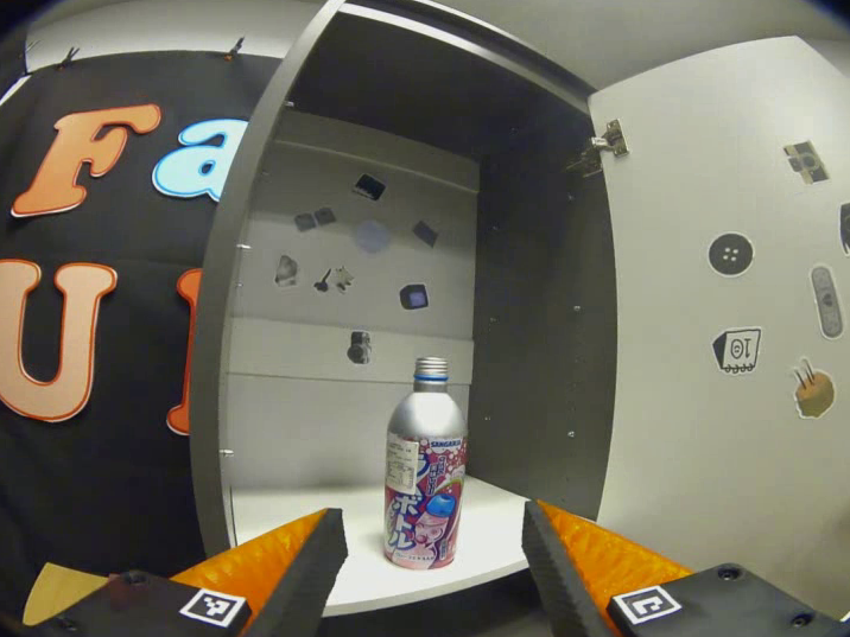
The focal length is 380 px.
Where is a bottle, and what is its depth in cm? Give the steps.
Pixel: (425, 431)
Edges: (386, 462), (464, 464)
Apparent size = √((464 − 386)² + (464 − 462)²) = 78 px
Actual size ≈ 5.8 cm
Distance from the camera = focal length × actual size / apparent size = 380 × 5.8 / 78 = 28.3 cm
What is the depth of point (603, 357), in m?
0.38
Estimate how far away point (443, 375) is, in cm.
29.4
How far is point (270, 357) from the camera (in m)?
0.43
